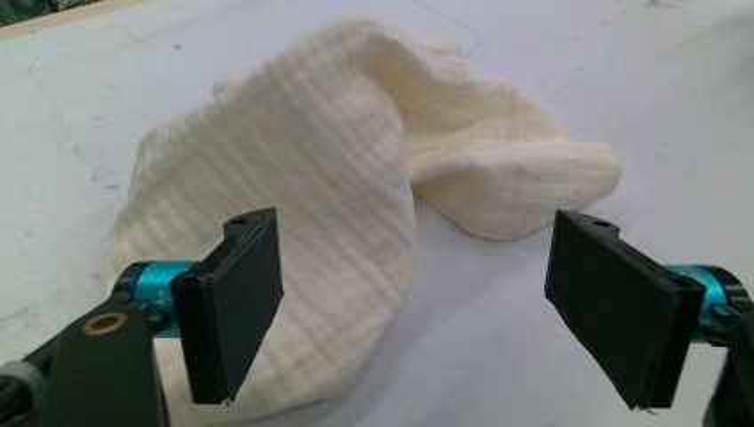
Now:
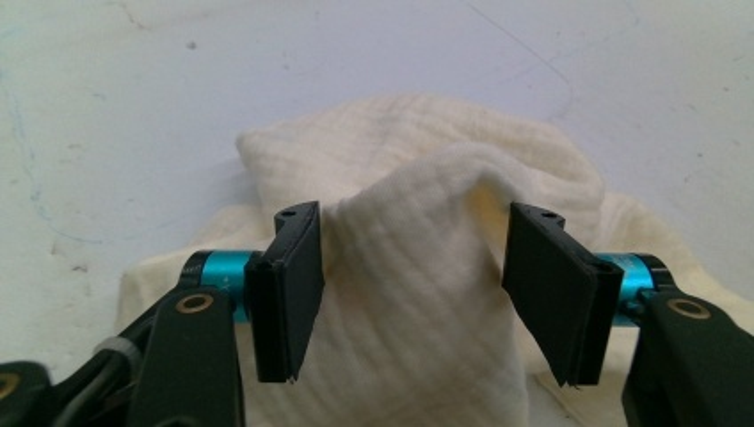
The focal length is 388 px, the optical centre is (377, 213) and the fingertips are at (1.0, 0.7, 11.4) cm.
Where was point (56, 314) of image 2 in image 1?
[100, 213]
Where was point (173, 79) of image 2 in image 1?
[166, 70]
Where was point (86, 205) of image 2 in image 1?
[112, 151]
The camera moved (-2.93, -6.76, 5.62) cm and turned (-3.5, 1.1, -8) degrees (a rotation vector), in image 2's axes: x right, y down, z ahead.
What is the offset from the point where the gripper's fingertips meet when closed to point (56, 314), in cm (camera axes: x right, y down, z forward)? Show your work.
Same point in image 1: (100, 213)
Lens distortion: small
Corrected for the turn = (100, 213) rotated by (3.5, -1.1, 8) degrees = (92, 149)
Disparity in y = 149 - 314 = -165 px
Pixels from centre = 149 - 213 = -64 px
Depth = (focal length * move down - pixels from centre * move ahead) / disparity = (388 * (-6.76) - (-64) * 5.62) / (-165) = (-2622.88 - (-359.68)) / (-165) = -2263.2 / (-165) = 13.7 cm
Right of the camera ≈ -11.5 cm
Down from the camera ≈ 3.6 cm
Offset = (right, down, depth) - fingertips = (-11.5, 3.6, 13.7) - (1.0, 0.7, 11.4) = (-12.5, 2.9, 2.3) cm
Would closing now pinch that exact spot? no
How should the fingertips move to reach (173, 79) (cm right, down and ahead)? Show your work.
Same point in image 1: (166, 70)
Lens distortion: small
Corrected for the turn = (166, 70) rotated by (3.5, -1.1, 8) degrees = (175, 11)
Disparity in y = 11 - 79 = -68 px
Pixels from centre = 11 - 213 = -202 px
Depth = (focal length * move down - pixels from centre * move ahead) / disparity = (388 * (-6.76) - (-202) * 5.62) / (-68) = (-2622.88 - (-1135.24)) / (-68) = -1487.64 / (-68) = 21.9 cm
Right of the camera ≈ -11.7 cm
Down from the camera ≈ -7.6 cm
Offset = (right, down, depth) - fingertips = (-11.7, -7.6, 21.9) - (1.0, 0.7, 11.4) = (-12.7, -8.3, 10.5) cm
Would closing now pinch that exact spot? no
